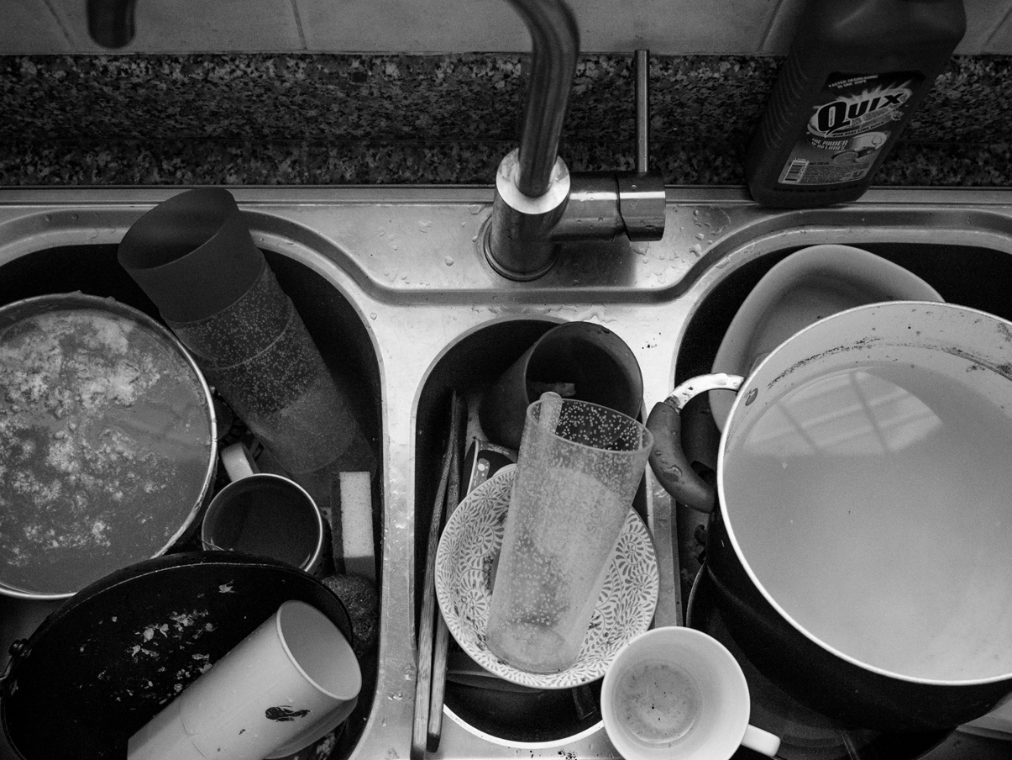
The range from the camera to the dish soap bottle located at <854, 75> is 683 millimetres.
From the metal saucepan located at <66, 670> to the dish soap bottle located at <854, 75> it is 612 millimetres.
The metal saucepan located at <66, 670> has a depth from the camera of 721 millimetres.
